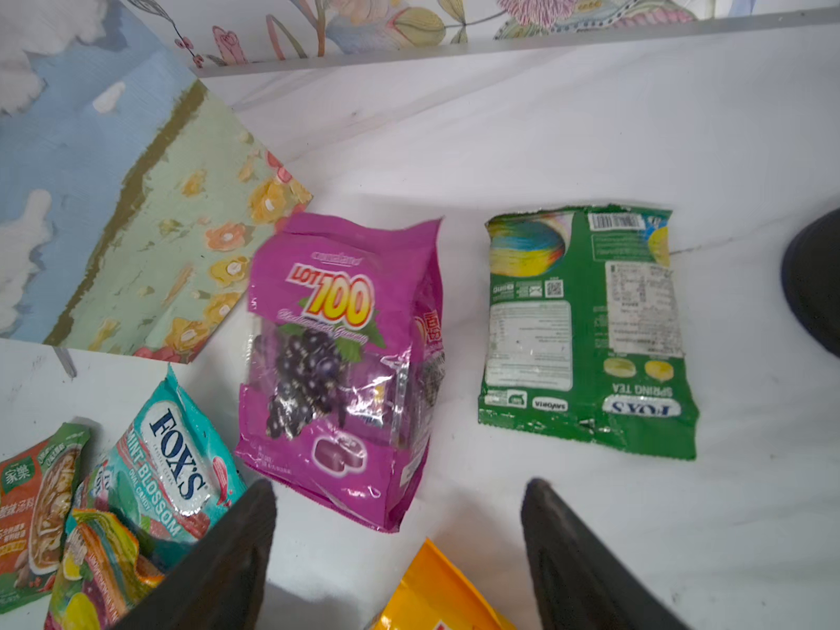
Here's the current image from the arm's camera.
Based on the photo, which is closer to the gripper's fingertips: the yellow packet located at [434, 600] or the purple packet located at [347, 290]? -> The purple packet
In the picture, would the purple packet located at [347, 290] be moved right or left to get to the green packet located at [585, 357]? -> Right
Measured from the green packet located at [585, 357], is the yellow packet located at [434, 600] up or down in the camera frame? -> Down
